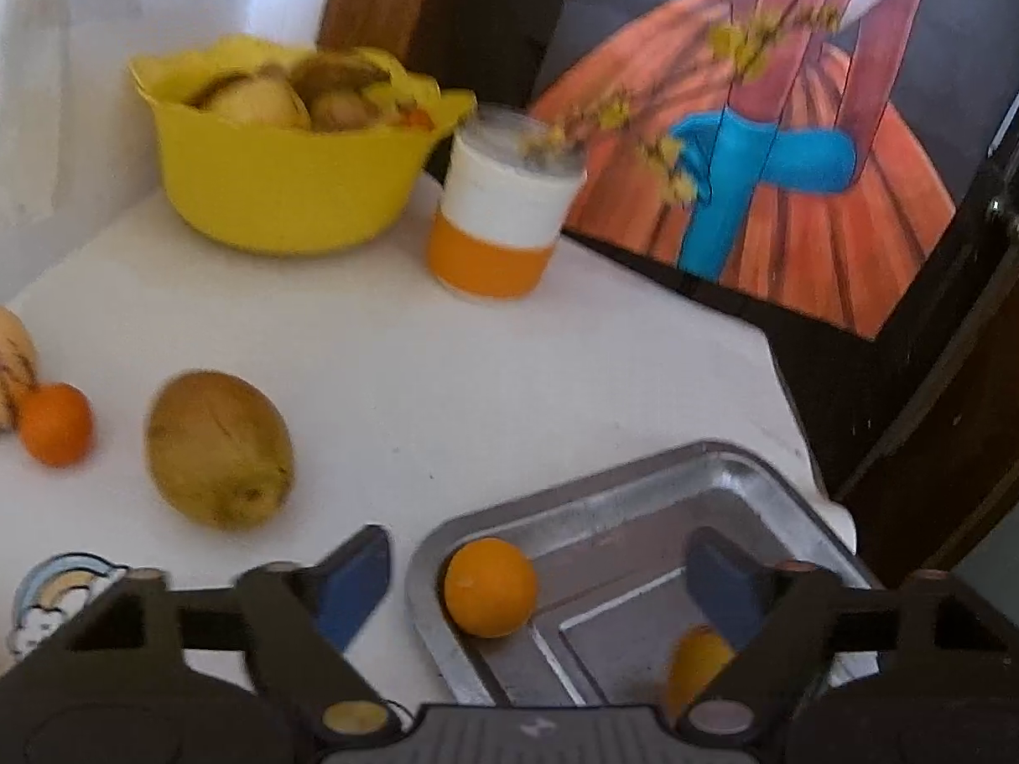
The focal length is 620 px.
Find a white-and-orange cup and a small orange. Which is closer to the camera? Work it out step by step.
White-and-orange cup: at (507, 200), depth ≈ 34.2 cm
Small orange: at (489, 579), depth ≈ 20.2 cm
Depths: 20.2 < 34.2
Answer: small orange
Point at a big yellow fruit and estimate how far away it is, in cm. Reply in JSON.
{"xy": [219, 446], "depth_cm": 18.6}
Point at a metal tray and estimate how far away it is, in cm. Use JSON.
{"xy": [600, 540], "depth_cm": 26.5}
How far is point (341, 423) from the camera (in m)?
0.272
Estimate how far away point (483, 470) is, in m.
0.281
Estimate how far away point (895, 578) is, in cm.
81.4
